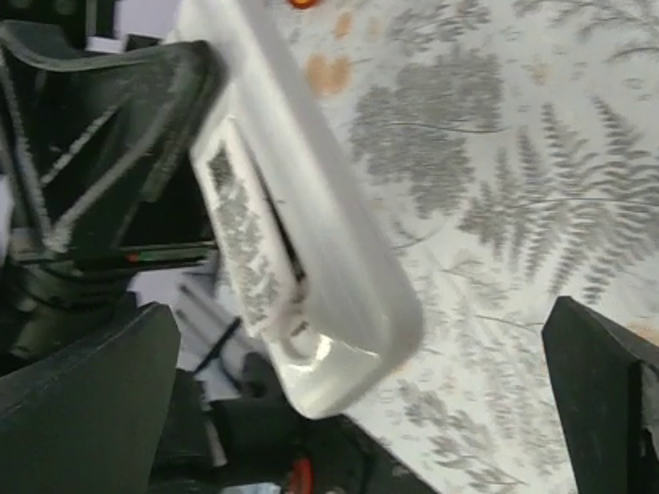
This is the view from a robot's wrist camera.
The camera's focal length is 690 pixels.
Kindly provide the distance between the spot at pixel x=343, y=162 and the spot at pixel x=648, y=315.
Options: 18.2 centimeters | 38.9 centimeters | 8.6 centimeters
18.2 centimeters
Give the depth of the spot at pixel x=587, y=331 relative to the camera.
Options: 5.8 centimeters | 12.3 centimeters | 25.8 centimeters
12.3 centimeters
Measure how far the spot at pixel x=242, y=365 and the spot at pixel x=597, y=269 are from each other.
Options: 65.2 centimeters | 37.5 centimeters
37.5 centimeters
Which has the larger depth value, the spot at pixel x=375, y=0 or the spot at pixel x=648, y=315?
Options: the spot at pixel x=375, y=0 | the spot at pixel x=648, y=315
the spot at pixel x=375, y=0
